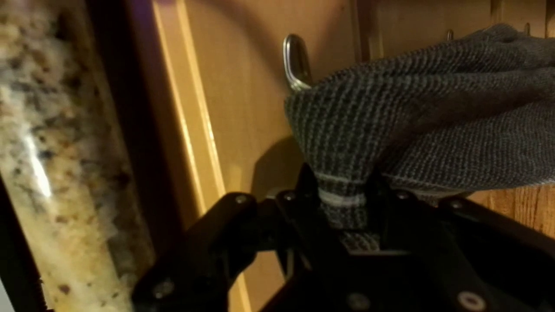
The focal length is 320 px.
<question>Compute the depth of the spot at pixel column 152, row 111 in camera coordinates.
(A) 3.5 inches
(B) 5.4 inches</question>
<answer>B</answer>
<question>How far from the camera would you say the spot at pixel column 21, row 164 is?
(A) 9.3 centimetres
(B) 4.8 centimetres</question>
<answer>A</answer>
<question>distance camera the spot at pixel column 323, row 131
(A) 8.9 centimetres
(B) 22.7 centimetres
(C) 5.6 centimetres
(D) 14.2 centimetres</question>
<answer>D</answer>
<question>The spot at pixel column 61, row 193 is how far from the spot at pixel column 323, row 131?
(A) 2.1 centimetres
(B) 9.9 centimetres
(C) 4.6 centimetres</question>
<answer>B</answer>
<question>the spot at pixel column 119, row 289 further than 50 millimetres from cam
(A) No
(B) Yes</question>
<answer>B</answer>
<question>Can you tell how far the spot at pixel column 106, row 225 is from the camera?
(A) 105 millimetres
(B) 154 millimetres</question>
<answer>A</answer>
